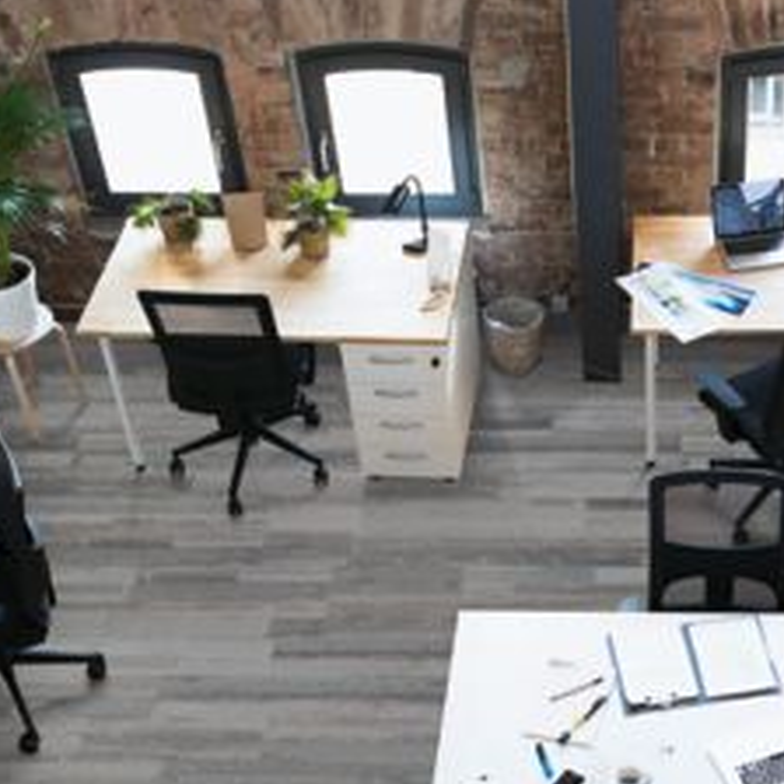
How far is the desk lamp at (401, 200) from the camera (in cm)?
671.5
